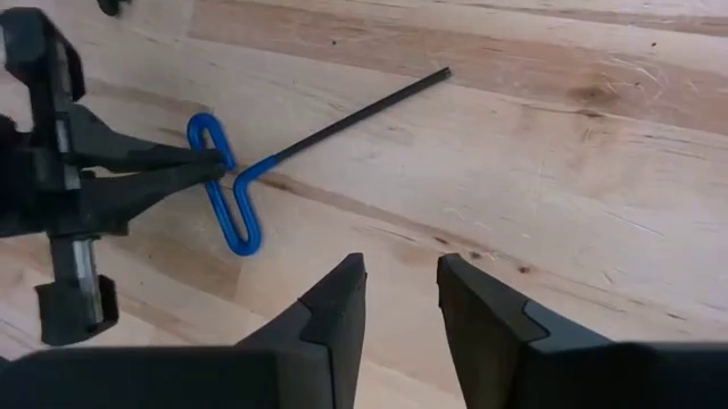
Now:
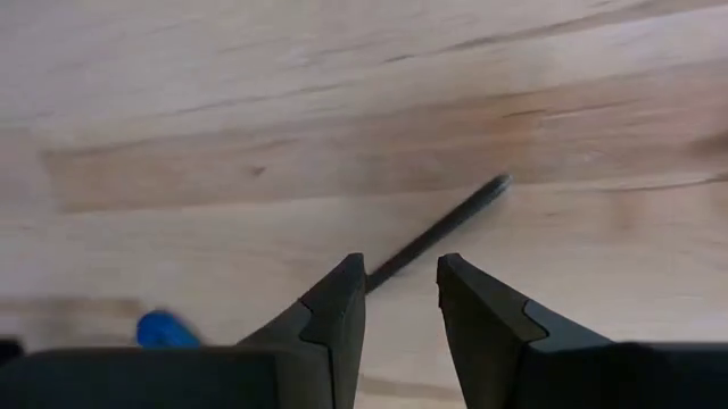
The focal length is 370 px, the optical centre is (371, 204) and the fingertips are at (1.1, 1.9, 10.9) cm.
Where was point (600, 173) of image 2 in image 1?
[521, 94]
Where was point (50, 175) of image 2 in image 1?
[196, 9]
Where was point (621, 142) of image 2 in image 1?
[537, 79]
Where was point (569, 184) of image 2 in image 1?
[504, 96]
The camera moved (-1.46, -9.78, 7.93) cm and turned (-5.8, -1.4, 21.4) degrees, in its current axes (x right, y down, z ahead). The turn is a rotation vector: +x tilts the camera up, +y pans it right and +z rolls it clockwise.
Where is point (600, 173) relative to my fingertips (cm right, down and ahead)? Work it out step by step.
Same point in image 1: (521, 94)
Lens distortion: small
With the camera's turn undone = (521, 94) rotated by (5.8, 1.4, -21.4) degrees = (478, -1)
Disparity in y = -1 − 173 = -174 px
Pixels from centre = -1 − 204 = -205 px
Depth = (focal length × move down − pixels from centre × move ahead) ÷ disparity = (370 × (-9.78) − (-205) × 7.93) ÷ (-174) = (-3618.6 − (-1625.65)) ÷ (-174) = -1992.95 ÷ (-174) = 11.5 cm
Right of the camera = (x − centre x) × depth ÷ focal length = (600 − 371) × 11.5 ÷ 370 = 7.1 cm
Down from the camera = (y − centre y) × depth ÷ focal length = (173 − 204) × 11.5 ÷ 370 = -1.0 cm
From the fingertips = (right, down, depth) − fingertips = (7.1, -1.0, 11.5) − (1.1, 1.9, 10.9) = (6.0, -2.9, 0.6) cm
Between the fingers? no
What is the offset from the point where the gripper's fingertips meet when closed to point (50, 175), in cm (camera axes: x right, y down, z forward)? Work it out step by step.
Same point in image 1: (196, 9)
Lens distortion: small
With the camera's turn undone = (196, 9) rotated by (5.8, 1.4, -21.4) degrees = (130, 43)
Disparity in y = 43 − 175 = -132 px
Pixels from centre = 43 − 204 = -161 px
Depth = (focal length × move down − pixels from centre × move ahead) ÷ disparity = (370 × (-9.78) − (-161) × 7.93) ÷ (-132) = (-3618.6 − (-1276.73)) ÷ (-132) = -2341.87 ÷ (-132) = 17.7 cm
Right of the camera ≈ -15.6 cm
Down from the camera ≈ -1.4 cm
From the fingertips = (right, down, depth) − fingertips = (-15.6, -1.4, 17.7) − (1.1, 1.9, 10.9) = (-16.7, -3.3, 6.8) cm
Between the fingers? no
